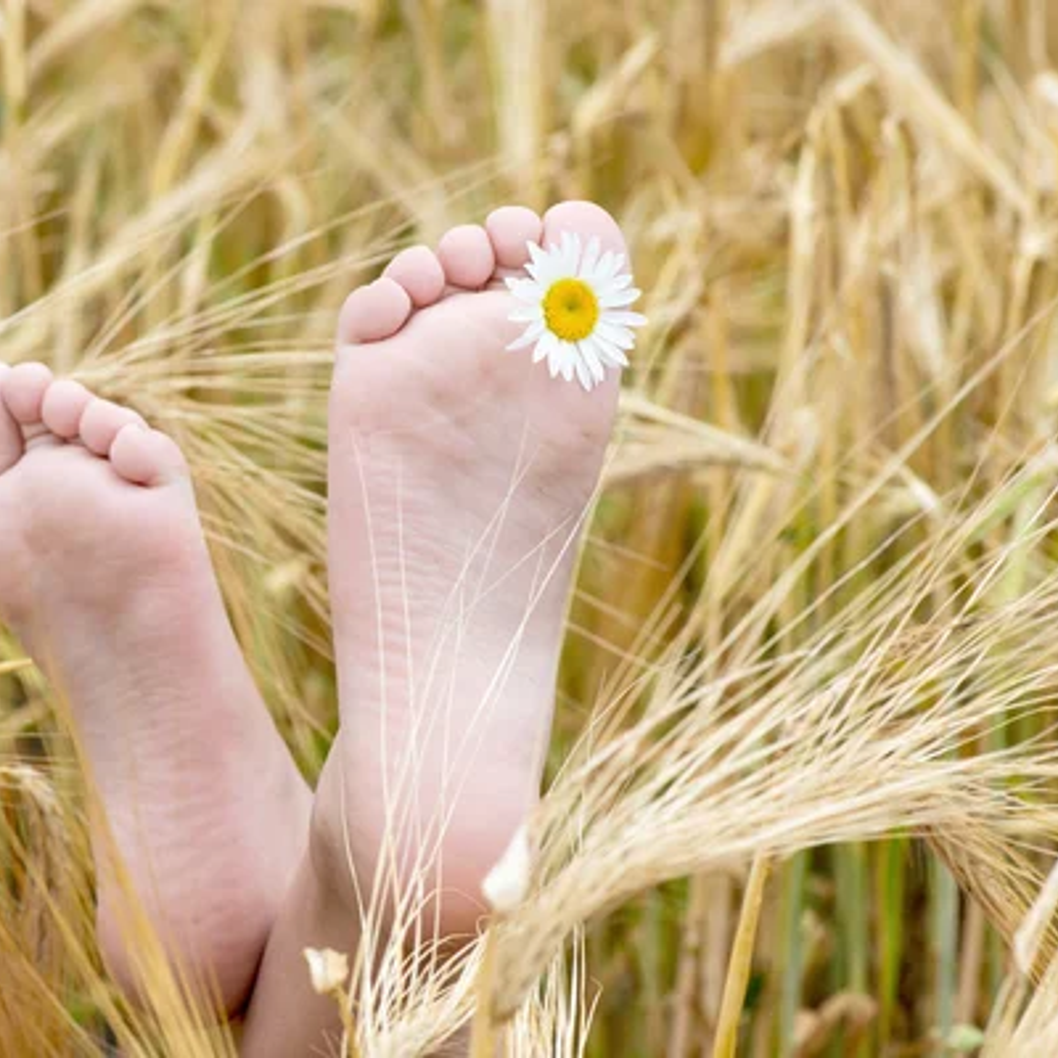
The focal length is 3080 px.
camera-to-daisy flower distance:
82.9 cm
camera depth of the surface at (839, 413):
96.3 cm
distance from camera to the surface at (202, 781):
83.5 cm
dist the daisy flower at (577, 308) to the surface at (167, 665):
14.6 cm
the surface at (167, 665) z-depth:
83.0 cm
